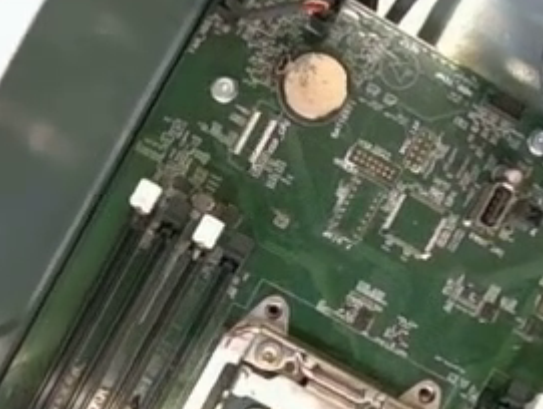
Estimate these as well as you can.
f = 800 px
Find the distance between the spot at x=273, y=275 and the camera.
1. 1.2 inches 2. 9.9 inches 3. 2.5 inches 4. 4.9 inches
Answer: 2.
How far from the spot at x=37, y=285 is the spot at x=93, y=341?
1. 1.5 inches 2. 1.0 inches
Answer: 2.
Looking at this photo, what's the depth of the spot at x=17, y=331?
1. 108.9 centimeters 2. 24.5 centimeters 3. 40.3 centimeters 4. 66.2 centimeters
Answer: 2.
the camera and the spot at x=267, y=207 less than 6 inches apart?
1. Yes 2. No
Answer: 2.
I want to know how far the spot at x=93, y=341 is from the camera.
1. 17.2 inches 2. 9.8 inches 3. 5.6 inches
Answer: 2.
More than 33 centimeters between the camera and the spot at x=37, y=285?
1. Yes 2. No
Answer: 2.
